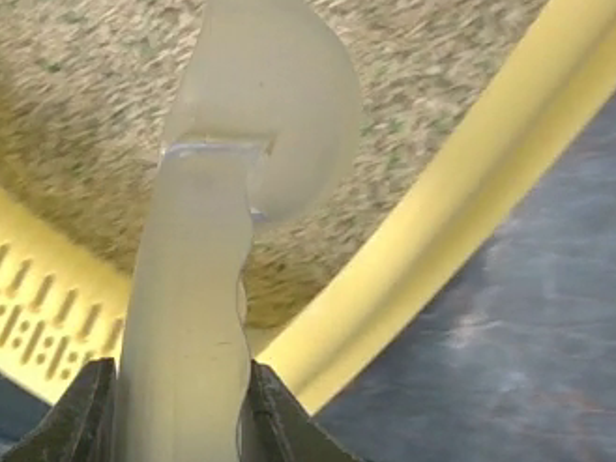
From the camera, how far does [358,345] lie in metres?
0.274

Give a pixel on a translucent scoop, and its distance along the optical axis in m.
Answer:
(227, 171), 0.164 m

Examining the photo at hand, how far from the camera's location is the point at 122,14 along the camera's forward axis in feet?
1.152

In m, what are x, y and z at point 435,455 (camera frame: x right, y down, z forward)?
(0.064, 0.116, 0.421)

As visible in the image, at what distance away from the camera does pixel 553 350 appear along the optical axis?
383mm

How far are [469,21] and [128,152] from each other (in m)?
0.161

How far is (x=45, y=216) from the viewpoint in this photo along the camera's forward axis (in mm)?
406

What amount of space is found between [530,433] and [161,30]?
0.257 meters

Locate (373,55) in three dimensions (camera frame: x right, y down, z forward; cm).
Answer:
(2.4, -6.9, 33.1)

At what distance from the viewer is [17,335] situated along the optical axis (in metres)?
0.341

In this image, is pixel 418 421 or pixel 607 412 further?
pixel 418 421

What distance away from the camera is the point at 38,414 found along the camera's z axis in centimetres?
48.1

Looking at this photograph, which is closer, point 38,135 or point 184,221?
point 184,221

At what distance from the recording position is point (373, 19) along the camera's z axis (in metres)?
0.326

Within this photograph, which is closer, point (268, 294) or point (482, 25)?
point (482, 25)

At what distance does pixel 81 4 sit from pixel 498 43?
0.177 meters

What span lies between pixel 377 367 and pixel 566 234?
11.1 cm

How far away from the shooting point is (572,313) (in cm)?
37.4
